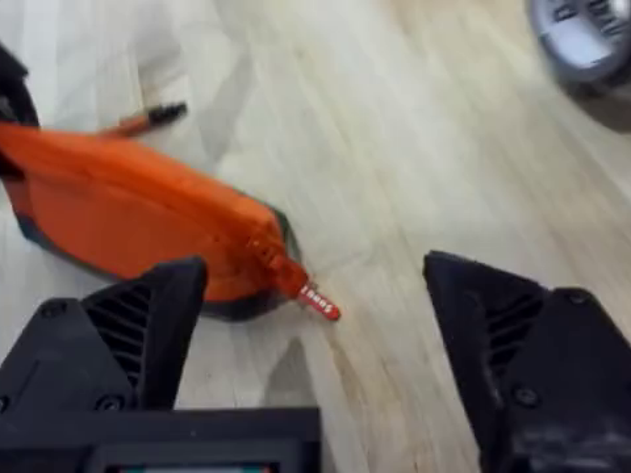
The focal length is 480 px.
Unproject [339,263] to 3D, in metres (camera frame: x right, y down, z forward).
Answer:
(0.015, 0.017, 0.296)

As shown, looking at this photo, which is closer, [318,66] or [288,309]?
[288,309]

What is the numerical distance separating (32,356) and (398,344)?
0.609 feet

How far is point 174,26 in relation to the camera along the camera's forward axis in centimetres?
47.1

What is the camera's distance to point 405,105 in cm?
33.9

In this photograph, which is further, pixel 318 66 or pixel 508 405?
pixel 318 66

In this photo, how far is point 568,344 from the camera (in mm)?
121

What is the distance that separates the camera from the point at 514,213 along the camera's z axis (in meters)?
0.278

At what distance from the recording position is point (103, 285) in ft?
1.126

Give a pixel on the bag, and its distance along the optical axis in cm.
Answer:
(136,209), 25.4 cm

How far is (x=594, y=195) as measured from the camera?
0.270 meters

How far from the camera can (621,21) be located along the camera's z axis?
0.291 m

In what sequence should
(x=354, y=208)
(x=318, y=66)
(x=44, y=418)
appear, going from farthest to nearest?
(x=318, y=66)
(x=354, y=208)
(x=44, y=418)

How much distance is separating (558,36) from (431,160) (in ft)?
0.345

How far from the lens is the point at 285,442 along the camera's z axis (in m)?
0.093

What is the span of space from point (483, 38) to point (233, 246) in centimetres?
24.2

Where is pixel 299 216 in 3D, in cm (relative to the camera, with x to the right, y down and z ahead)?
(-1.1, -1.4, 32.1)
